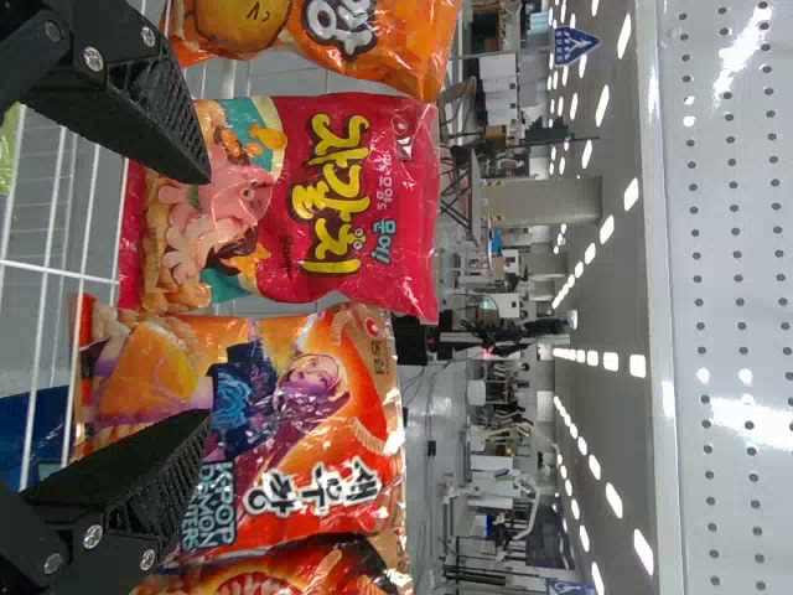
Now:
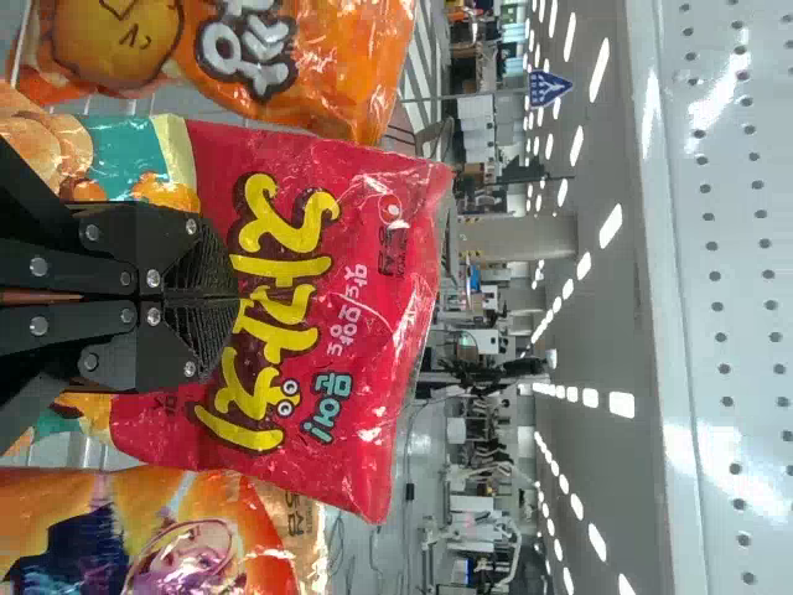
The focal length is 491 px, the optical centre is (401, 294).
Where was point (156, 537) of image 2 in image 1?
[292, 361]
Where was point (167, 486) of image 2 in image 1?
[295, 330]
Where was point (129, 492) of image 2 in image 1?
[271, 332]
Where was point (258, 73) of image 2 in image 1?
[348, 38]
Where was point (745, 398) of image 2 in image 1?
[706, 273]
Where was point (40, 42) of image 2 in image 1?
[185, 17]
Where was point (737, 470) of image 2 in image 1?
[698, 324]
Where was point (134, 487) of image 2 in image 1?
[274, 329]
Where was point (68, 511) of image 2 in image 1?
[236, 340]
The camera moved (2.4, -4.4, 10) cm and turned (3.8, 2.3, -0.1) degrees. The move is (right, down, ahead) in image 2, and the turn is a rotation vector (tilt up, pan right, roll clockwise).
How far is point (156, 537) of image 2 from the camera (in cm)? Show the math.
Same point in image 1: (292, 361)
Lens distortion: small
Without the rotation = (292, 361) rotated by (-3.8, -2.3, 0.1) degrees = (270, 395)
Disparity in y = 395 - 537 = -142 px
Pixels from centre = 395 - 294 = 101 px
Depth = (focal length * move down - pixels from centre * move ahead) / disparity = (491 * (-4.4) - 101 * 10) / (-142) = (-2160.4 - 1010) / (-142) = -3170.4 / (-142) = 22.3 cm
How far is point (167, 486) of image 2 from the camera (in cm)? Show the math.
Same point in image 1: (295, 330)
Lens distortion: small
Without the rotation = (295, 330) rotated by (-3.8, -2.3, 0.1) degrees = (273, 363)
Disparity in y = 363 - 486 = -123 px
Pixels from centre = 363 - 294 = 69 px
Depth = (focal length * move down - pixels from centre * move ahead) / disparity = (491 * (-4.4) - 69 * 10) / (-123) = (-2160.4 - 690) / (-123) = -2850.4 / (-123) = 23.2 cm
